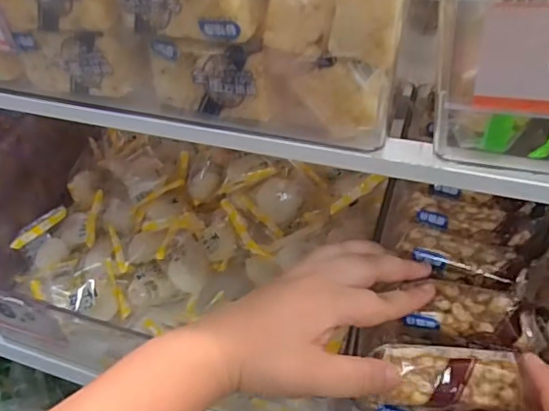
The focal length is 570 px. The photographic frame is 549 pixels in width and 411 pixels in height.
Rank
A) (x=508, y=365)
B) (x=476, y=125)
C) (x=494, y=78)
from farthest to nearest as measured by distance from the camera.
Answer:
(x=508, y=365) → (x=476, y=125) → (x=494, y=78)

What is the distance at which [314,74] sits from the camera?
285 mm

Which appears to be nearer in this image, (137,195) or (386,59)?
(386,59)

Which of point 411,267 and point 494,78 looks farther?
point 411,267

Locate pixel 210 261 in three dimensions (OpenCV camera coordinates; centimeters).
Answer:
(-5.9, 5.1, 52.7)

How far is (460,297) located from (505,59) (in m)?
0.17

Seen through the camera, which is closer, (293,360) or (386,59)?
(386,59)

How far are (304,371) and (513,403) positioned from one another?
0.11 m

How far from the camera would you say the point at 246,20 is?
0.27 m

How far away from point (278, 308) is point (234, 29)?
0.15m

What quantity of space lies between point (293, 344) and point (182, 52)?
0.17 meters

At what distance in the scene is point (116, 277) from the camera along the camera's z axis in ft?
1.71

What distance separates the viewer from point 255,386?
12.20 inches

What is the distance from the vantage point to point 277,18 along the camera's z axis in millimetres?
268

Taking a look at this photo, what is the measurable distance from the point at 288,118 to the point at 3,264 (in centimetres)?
35.9

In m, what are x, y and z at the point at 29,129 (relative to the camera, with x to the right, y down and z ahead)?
(-0.232, -0.072, 0.526)

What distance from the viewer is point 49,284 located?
512 mm

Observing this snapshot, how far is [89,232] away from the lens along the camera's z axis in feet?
1.76

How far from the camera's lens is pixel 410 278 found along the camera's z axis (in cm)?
36.5

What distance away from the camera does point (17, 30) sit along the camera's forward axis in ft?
1.03

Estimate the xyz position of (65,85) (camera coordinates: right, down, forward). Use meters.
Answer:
(-0.128, -0.073, 0.339)

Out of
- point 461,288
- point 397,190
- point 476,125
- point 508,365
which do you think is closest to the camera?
point 476,125

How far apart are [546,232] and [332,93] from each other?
0.20 meters
